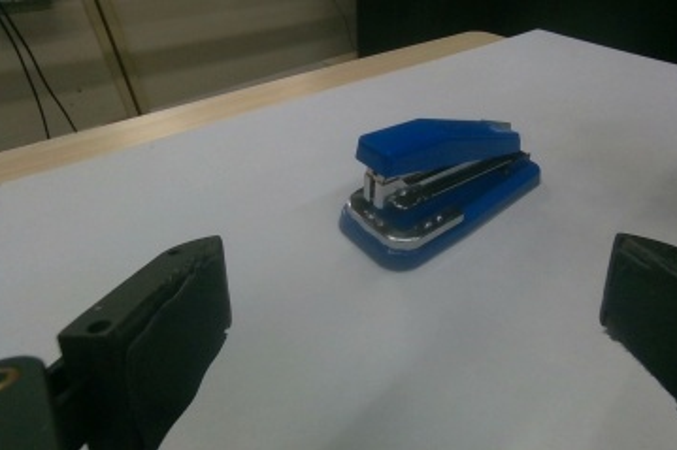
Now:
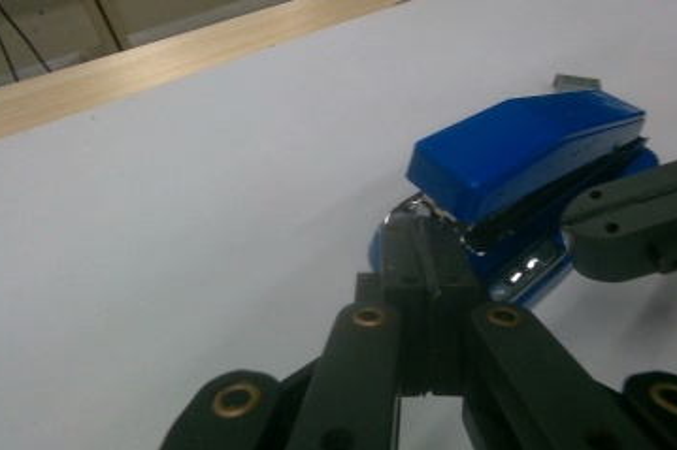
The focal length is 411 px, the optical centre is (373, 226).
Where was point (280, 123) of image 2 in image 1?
[282, 149]
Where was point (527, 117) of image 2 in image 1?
[428, 127]
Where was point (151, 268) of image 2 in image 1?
[193, 229]
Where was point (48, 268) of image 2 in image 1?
[124, 229]
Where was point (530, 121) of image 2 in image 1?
[429, 128]
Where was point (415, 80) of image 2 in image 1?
[380, 123]
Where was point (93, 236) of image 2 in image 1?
[153, 212]
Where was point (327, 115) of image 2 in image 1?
[315, 145]
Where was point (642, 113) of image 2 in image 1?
[517, 134]
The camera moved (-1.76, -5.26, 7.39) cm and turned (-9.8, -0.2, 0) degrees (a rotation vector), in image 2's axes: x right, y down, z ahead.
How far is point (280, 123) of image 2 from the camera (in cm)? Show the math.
Match in image 1: (282, 149)
Lens distortion: small
Corrected for the turn = (282, 149) rotated by (9.8, 0.2, 0) degrees = (279, 73)
Parallax in y = 73 - 123 = -50 px
Pixels from centre = 73 - 226 = -153 px
Depth = (focal length * move down - pixels from centre * move ahead) / parallax = (411 * (-5.26) - (-153) * 7.39) / (-50) = (-2161.86 - (-1130.67)) / (-50) = -1031.19 / (-50) = 20.6 cm
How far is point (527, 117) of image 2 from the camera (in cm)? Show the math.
Match in image 1: (428, 127)
Lens distortion: small
Corrected for the turn = (428, 127) rotated by (9.8, 0.2, 0) degrees = (433, 49)
Parallax in x = 433 - 527 = -94 px
Pixels from centre = 433 - 373 = 60 px
Depth = (focal length * move right - pixels from centre * move ahead) / parallax = (411 * (-1.76) - 60 * 7.39) / (-94) = (-723.36 - 443.4) / (-94) = -1166.76 / (-94) = 12.4 cm
